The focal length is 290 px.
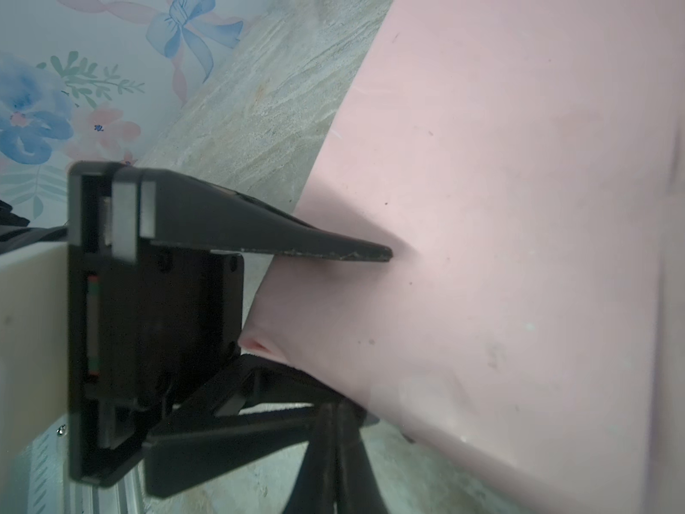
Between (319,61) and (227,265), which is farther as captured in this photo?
(319,61)

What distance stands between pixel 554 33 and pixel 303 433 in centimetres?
16.8

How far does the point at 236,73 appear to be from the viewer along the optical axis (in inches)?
18.01

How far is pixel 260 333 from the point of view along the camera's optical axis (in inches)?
4.84

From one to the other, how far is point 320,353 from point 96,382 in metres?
0.071

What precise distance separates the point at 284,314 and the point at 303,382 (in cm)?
2.8

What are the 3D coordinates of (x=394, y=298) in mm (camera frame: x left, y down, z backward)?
(-17, 14, -100)

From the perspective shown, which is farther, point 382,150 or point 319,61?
point 319,61

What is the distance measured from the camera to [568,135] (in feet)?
0.323

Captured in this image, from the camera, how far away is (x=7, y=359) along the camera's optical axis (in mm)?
65

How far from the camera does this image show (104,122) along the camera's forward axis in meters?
0.510

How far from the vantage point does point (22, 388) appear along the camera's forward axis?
0.070m

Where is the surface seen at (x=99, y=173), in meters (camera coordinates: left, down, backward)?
(0.075, -0.024, -0.086)

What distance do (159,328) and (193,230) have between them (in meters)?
0.036

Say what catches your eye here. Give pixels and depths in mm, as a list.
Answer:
- paper (524, 267): 87 mm

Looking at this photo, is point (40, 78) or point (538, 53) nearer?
point (538, 53)

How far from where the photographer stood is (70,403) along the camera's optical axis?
8.8 cm

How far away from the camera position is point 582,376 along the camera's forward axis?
0.229 ft
